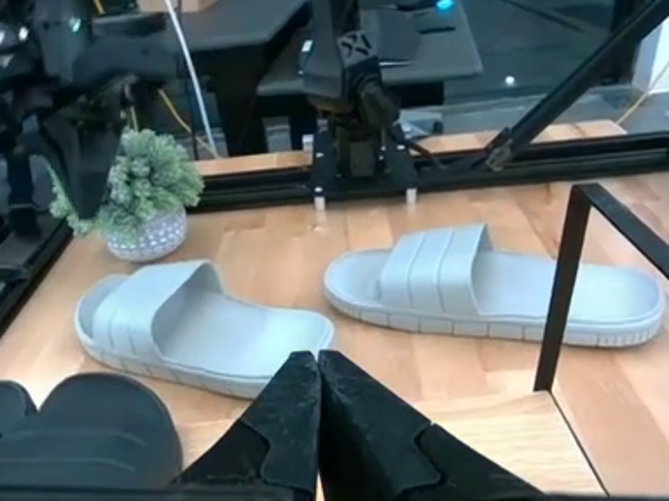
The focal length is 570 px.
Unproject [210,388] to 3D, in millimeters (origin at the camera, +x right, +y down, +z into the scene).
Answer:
(-97, 107, 426)

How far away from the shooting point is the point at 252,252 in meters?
0.611

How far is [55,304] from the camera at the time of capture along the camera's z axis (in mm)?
549

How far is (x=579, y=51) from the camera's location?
365.3 cm

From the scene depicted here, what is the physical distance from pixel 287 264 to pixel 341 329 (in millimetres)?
122

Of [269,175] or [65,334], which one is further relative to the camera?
[269,175]

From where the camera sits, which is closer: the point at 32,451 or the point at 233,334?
the point at 32,451

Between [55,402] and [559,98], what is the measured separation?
1.908ft

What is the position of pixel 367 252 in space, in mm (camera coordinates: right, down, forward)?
(30, 2, 556)

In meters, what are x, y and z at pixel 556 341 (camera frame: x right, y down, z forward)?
(0.123, 0.051, 0.331)

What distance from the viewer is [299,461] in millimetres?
63

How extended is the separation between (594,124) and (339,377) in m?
0.808

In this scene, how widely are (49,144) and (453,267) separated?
0.317 metres

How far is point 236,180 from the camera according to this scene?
0.744 metres

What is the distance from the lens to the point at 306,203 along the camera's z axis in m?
0.699

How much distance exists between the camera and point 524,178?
2.274 feet

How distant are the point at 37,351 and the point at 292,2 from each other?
907 millimetres

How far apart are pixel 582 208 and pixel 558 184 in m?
0.436

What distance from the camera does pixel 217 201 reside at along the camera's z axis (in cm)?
70.2

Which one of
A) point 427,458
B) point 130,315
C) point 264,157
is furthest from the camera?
point 264,157

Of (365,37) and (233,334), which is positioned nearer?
(233,334)

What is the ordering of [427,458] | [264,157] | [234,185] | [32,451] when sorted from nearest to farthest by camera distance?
[427,458] → [32,451] → [234,185] → [264,157]

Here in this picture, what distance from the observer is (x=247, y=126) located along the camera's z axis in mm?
989
